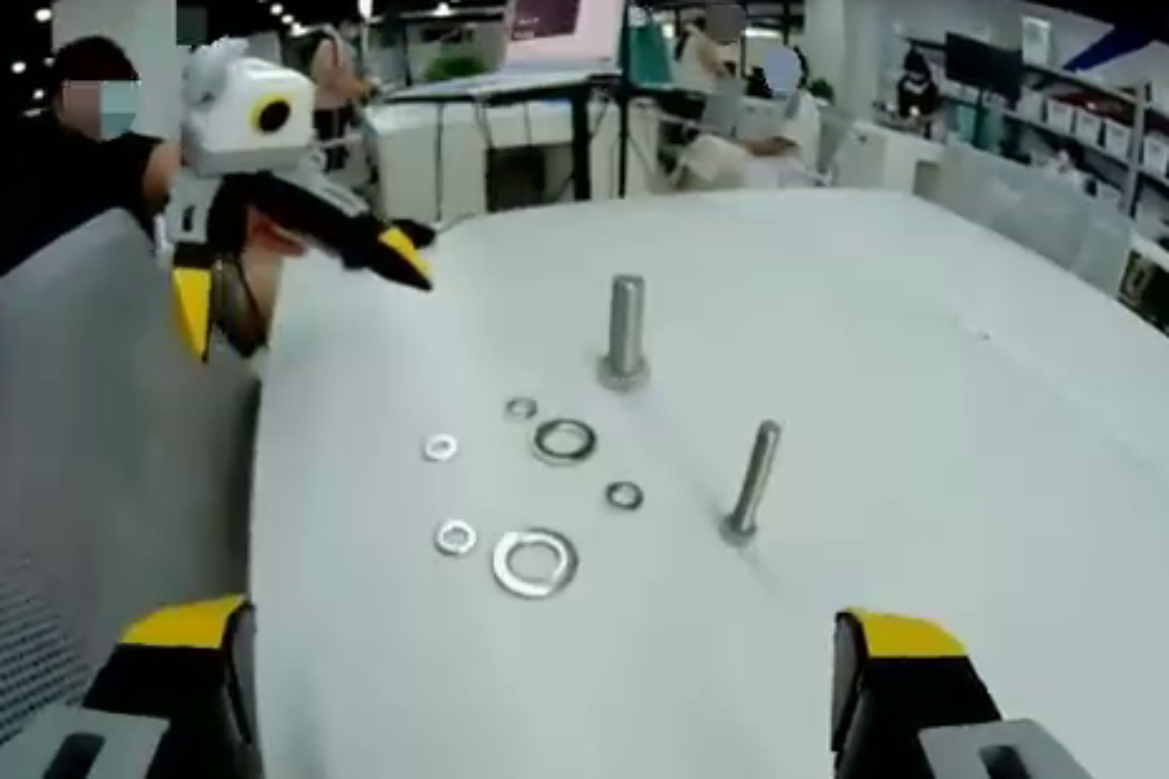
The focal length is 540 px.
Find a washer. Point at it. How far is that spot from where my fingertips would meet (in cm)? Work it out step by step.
Where the fingertips would meet: at (537, 626), depth ≈ 12.5 cm
Washer: at (530, 586), depth ≈ 20.5 cm
Ahead = object depth - fingertip depth = 20.5 - 12.5 = 8.0 cm
Right of the fingertips ≈ -0.1 cm
Down from the fingertips ≈ 2.1 cm
Distance = √(ahead² + right² + down²) = √(8.0² + (-0.1)² + 2.1²) = 8.3 cm
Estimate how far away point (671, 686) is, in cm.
16.3
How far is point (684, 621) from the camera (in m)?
0.185
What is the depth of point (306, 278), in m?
0.504
